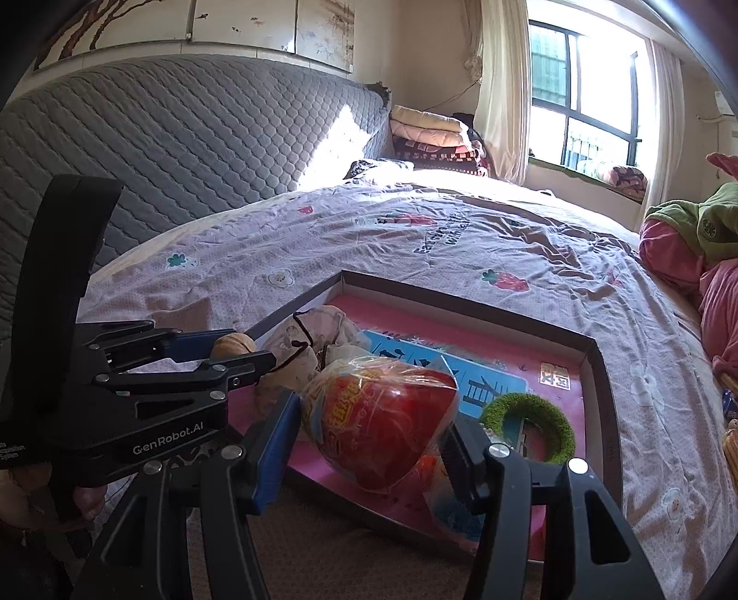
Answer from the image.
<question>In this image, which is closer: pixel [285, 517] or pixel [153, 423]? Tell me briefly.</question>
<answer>Pixel [153, 423] sits closer.</answer>
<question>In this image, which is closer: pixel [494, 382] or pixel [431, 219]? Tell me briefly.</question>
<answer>Pixel [494, 382] sits closer.</answer>
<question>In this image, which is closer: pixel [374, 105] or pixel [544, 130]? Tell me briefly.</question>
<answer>Pixel [374, 105] sits closer.</answer>
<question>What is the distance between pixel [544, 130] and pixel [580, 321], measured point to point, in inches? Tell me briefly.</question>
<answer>It comes to 131.0 inches.</answer>
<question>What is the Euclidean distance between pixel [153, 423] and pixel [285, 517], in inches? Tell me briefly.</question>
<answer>The distance is about 4.0 inches.</answer>
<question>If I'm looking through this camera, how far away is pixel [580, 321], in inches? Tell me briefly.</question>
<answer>Maybe 11.9 inches.</answer>
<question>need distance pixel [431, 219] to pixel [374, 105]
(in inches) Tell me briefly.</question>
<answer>roughly 51.0 inches</answer>
